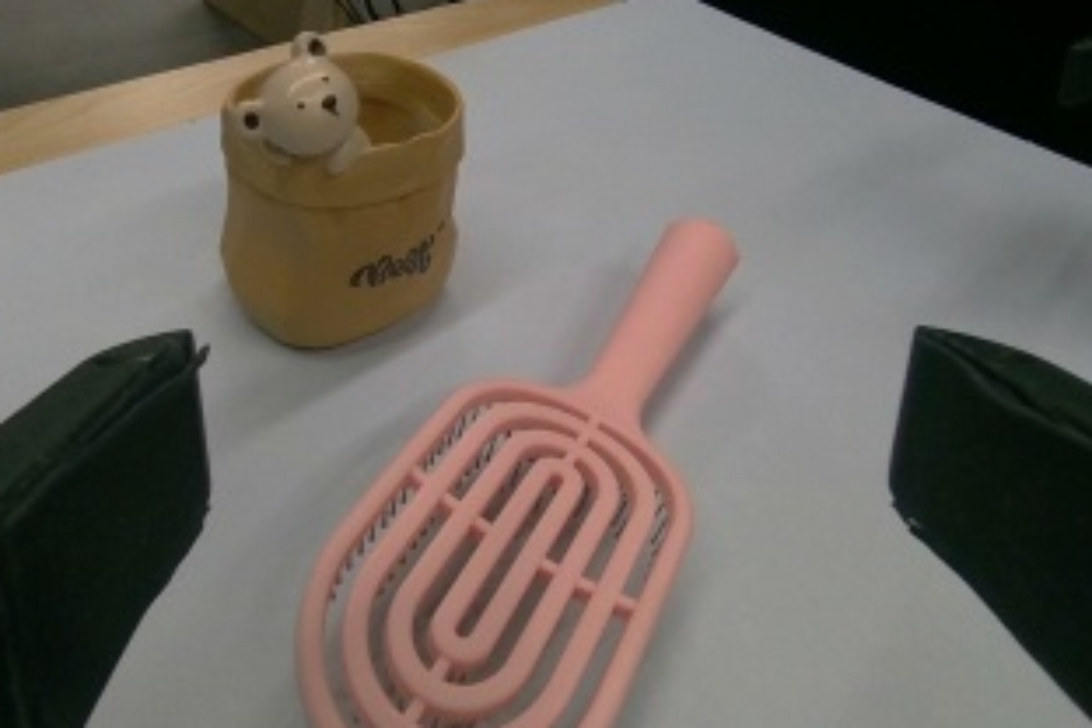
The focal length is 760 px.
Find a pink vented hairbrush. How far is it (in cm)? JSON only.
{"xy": [502, 554], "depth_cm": 18.1}
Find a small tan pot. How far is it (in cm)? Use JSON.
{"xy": [337, 239], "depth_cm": 23.5}
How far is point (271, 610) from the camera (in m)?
0.196
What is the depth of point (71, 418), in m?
0.069
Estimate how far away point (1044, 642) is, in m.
0.071
